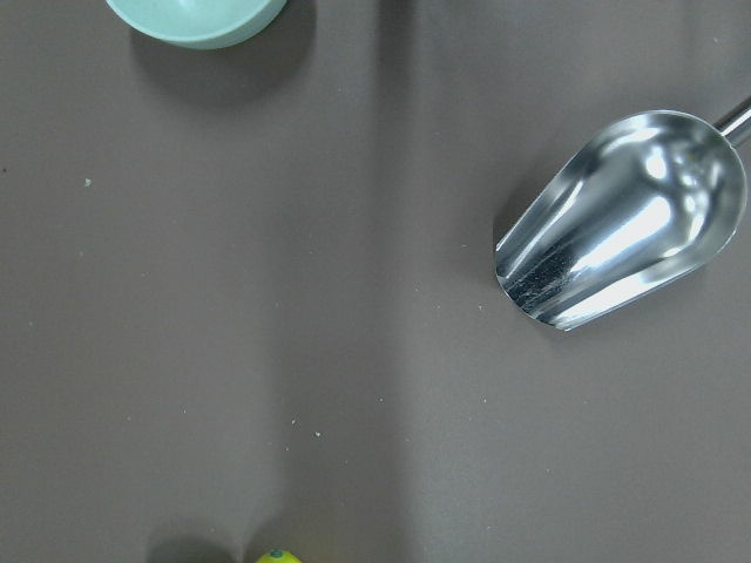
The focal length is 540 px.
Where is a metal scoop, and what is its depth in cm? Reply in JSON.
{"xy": [642, 208], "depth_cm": 32.7}
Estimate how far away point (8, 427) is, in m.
0.410
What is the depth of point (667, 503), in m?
0.354
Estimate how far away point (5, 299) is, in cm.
40.6
